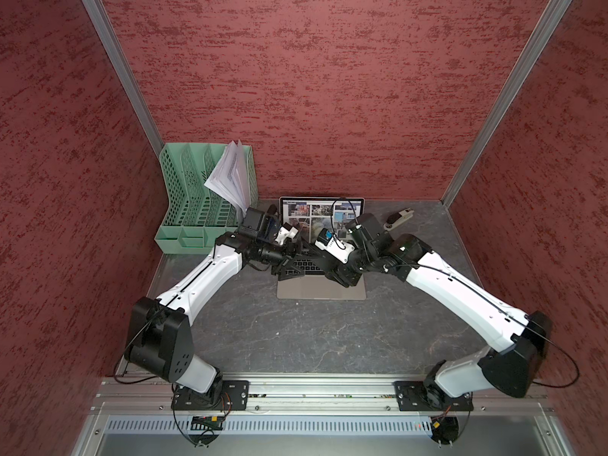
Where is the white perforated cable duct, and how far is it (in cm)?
(419, 425), 71.9 cm
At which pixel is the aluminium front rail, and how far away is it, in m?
(341, 398), 0.768 m
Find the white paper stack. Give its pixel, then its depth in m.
(231, 177), 0.893 m
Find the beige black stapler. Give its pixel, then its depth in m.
(393, 219), 1.110 m
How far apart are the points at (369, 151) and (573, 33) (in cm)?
59.9
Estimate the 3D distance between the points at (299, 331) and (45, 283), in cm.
64.5
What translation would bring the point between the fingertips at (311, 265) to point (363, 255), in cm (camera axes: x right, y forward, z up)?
11.1, -14.8, 4.3
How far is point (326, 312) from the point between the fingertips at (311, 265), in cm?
23.5
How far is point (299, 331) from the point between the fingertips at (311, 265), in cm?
24.9
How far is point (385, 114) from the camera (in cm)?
95.0
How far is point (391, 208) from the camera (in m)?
1.192
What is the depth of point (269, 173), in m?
1.167
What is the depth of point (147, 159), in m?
0.994
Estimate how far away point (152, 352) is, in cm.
44.7
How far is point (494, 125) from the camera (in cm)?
96.3
